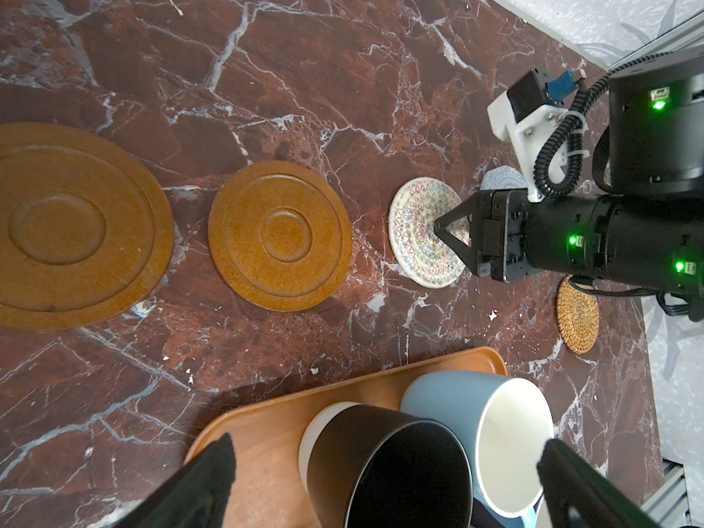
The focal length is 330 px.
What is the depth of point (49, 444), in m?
0.180
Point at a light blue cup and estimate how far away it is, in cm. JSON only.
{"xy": [501, 452], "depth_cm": 26.3}
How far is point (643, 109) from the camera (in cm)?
16.2
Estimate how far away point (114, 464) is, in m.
0.193
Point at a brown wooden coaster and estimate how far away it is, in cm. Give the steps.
Pixel: (51, 233)
Endpoints: (49, 124), (49, 329)
Apparent size = 329 − 124 = 205 px
True size ≈ 10.8 cm
Depth = focal length × true size / apparent size = 330 × 10.8 / 205 = 17.4 cm
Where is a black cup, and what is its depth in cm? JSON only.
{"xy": [389, 470], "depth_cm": 25.2}
